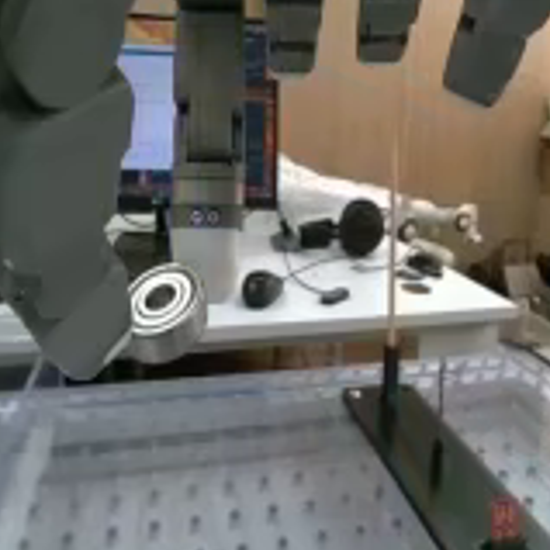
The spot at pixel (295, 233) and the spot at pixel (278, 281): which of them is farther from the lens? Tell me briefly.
the spot at pixel (295, 233)
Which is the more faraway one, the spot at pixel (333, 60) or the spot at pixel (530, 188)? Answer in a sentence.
The spot at pixel (530, 188) is further away.
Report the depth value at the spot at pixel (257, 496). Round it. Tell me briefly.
0.3 m from the camera.
